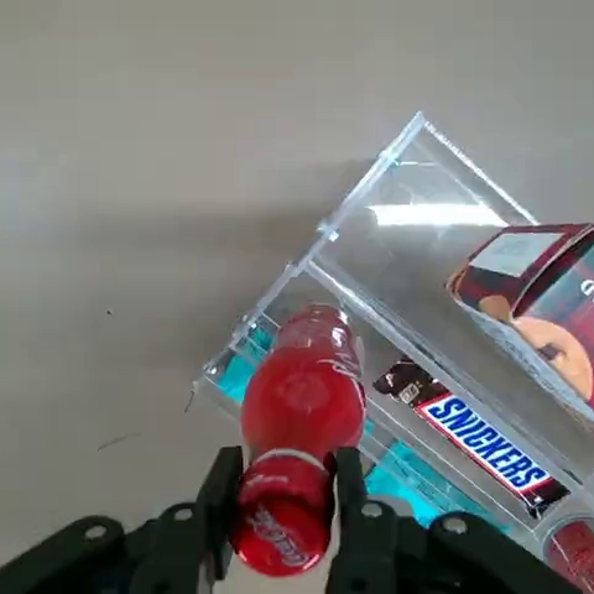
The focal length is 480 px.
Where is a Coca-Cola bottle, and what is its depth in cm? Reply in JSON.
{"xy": [297, 421], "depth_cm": 16.0}
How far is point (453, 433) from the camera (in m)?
0.289
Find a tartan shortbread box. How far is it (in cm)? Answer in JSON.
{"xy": [593, 334], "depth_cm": 13.8}
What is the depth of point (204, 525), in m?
0.107
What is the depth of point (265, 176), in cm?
35.9
